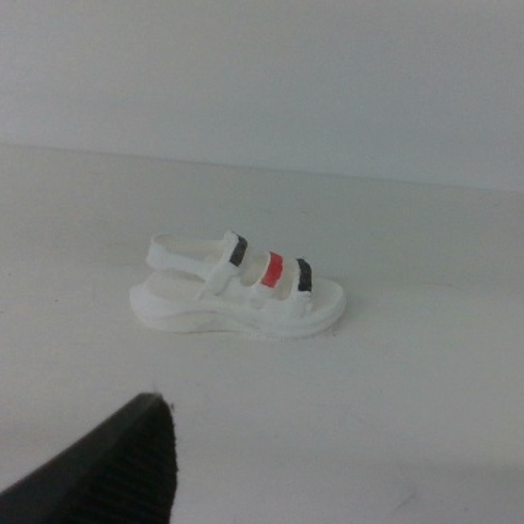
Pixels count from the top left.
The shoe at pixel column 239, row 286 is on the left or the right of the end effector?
left
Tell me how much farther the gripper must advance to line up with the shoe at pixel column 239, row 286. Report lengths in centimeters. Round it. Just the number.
28
